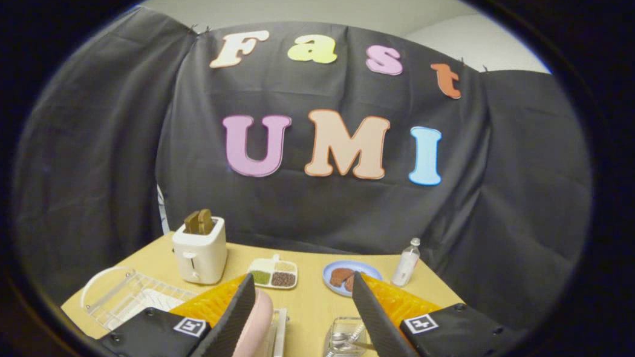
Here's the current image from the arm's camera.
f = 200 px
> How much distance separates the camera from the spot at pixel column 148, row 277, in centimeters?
I'd estimate 37.2 cm.
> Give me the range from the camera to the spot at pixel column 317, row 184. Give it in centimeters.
83.6 cm, roughly.
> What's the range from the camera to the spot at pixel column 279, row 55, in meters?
Roughly 0.797 m from the viewpoint.
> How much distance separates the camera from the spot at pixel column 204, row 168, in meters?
Roughly 0.808 m from the viewpoint.
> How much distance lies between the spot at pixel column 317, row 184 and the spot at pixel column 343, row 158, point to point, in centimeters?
Estimated: 16.5 cm.
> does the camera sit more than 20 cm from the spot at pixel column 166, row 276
Yep
